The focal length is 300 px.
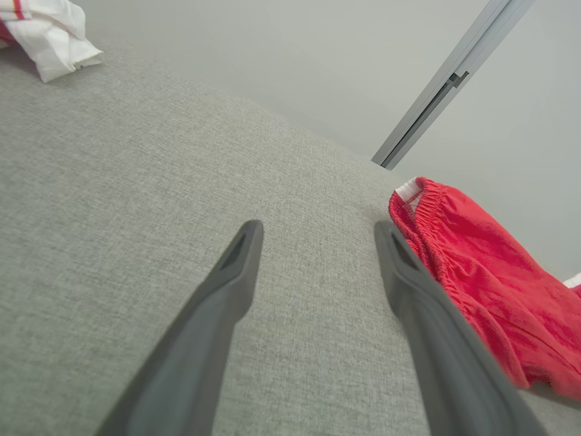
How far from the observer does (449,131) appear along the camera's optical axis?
619 millimetres

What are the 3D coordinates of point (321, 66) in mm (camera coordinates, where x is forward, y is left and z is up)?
(572, -60, 299)

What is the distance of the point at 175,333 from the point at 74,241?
0.109m

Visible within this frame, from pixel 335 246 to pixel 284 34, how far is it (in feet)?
1.637

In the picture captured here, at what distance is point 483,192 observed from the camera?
2.275 feet

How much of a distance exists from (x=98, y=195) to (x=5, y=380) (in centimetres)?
9.0

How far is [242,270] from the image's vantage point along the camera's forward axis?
8.3 centimetres

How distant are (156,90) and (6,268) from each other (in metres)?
0.187

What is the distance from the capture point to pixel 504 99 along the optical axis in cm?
55.5

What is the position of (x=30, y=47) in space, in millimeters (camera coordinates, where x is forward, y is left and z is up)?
(196, 166, 109)

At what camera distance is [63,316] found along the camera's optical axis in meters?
0.125

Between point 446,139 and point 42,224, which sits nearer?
point 42,224

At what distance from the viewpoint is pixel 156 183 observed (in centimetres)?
18.8

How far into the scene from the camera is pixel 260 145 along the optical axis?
0.272 m

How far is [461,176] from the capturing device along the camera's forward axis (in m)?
0.679

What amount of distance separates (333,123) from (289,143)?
1.225 ft

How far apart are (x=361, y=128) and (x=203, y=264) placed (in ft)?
1.847

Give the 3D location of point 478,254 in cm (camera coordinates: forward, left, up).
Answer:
(23.8, -16.1, -3.2)

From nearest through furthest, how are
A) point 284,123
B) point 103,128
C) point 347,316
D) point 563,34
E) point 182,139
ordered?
1. point 347,316
2. point 103,128
3. point 182,139
4. point 284,123
5. point 563,34

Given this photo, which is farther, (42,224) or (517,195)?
(517,195)

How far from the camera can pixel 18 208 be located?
0.146 meters

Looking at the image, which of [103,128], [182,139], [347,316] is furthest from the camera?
[182,139]

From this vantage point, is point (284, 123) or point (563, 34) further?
point (563, 34)
